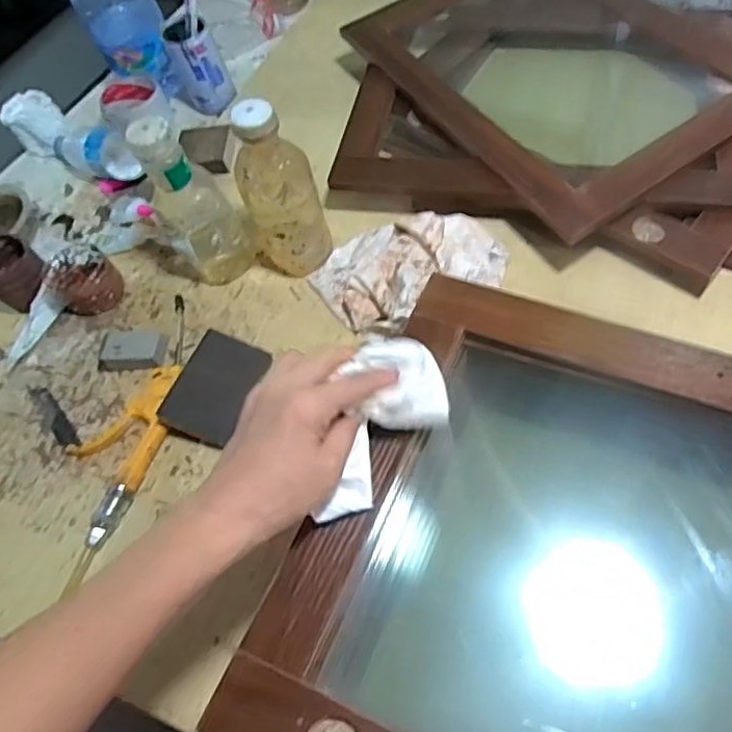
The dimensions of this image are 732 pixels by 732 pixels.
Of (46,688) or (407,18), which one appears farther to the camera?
(407,18)

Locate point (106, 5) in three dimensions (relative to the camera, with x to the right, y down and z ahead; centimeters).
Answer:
(-34.5, -48.7, 84.1)

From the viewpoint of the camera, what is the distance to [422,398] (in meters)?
0.424

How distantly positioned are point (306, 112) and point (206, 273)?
253 mm

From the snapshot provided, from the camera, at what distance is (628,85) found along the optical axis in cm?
74.0

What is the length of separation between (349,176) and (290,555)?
1.492ft

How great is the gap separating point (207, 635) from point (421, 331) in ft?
0.998

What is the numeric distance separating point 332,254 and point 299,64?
0.370 metres

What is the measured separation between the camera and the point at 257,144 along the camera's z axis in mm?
562

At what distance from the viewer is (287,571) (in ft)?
1.386

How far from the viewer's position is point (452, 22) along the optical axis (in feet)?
2.664

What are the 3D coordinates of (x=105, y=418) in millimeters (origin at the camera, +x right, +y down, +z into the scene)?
(-258, 49, 672)

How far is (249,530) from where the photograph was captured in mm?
364

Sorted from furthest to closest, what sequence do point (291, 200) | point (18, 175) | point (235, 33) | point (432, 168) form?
point (235, 33) > point (18, 175) > point (432, 168) > point (291, 200)

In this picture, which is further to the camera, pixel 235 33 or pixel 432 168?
pixel 235 33

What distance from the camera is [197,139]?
841 mm

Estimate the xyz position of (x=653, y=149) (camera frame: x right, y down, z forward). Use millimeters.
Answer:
(307, -231, 606)

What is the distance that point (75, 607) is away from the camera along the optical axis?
35.2cm

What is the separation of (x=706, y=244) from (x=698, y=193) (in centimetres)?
5.6

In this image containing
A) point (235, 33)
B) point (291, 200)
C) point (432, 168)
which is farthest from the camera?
point (235, 33)

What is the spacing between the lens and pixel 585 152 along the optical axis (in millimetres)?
725

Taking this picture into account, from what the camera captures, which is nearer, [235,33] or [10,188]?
[10,188]

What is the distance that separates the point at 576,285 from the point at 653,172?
0.468 feet
